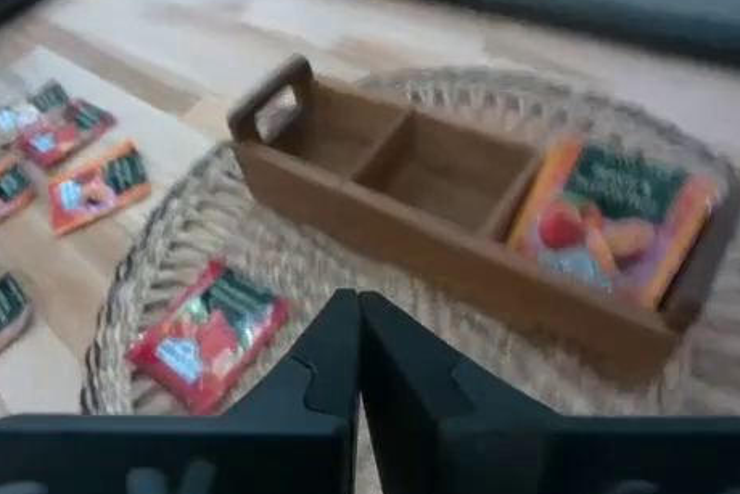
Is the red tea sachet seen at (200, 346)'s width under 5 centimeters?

no

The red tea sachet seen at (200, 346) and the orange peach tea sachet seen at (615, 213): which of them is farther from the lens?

The red tea sachet lies farther out.

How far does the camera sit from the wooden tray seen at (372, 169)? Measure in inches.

It's 11.3 inches away.

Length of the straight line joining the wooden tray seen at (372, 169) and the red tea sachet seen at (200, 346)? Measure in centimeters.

roughly 13.4 centimeters

